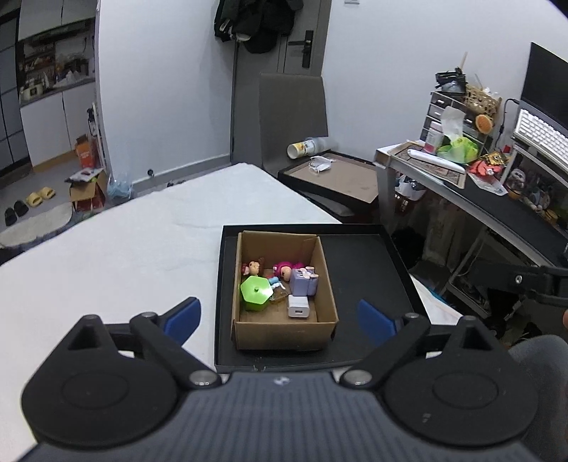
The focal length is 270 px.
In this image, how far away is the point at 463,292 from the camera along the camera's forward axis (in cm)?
75.1

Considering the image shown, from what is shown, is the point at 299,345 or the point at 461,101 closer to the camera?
the point at 299,345

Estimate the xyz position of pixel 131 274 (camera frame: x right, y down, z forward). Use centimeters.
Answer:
(-31.1, 7.8, 48.9)

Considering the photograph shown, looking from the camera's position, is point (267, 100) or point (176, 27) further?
point (176, 27)

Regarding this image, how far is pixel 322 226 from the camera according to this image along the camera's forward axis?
613 millimetres

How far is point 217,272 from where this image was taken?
1.549 ft

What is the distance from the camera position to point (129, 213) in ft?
2.109

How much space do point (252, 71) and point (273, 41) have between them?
0.279m

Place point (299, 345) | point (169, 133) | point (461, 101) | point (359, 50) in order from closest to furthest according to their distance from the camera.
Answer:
point (299, 345) → point (461, 101) → point (359, 50) → point (169, 133)

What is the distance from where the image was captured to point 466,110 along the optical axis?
22.11 inches

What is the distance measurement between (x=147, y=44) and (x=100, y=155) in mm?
801

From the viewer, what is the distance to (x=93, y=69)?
64.65 inches

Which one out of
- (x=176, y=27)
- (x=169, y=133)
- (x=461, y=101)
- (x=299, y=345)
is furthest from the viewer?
(x=169, y=133)

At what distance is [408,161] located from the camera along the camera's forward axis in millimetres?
527

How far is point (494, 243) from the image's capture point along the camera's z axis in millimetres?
607

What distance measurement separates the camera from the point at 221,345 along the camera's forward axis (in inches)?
15.73

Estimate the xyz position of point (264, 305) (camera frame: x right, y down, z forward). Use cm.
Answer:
(-2.6, 11.4, 43.0)

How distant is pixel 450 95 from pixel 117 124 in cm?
158.5

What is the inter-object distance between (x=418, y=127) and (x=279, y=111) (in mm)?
538

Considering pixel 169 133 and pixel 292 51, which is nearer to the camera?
pixel 292 51

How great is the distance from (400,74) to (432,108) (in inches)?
10.24

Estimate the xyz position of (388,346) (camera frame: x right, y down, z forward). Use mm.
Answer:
(33, 34, 72)

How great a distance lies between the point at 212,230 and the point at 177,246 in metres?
0.094
